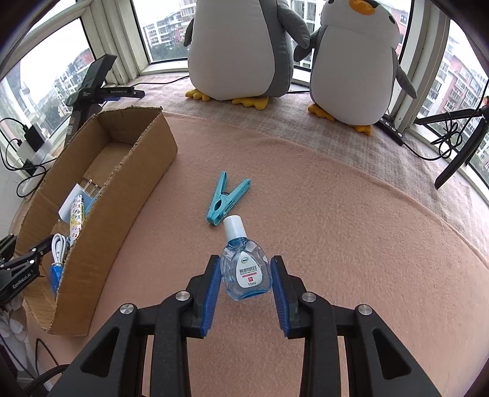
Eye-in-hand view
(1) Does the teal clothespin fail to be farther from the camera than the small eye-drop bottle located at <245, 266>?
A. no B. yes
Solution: A
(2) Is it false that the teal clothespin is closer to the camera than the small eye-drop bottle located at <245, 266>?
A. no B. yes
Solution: B
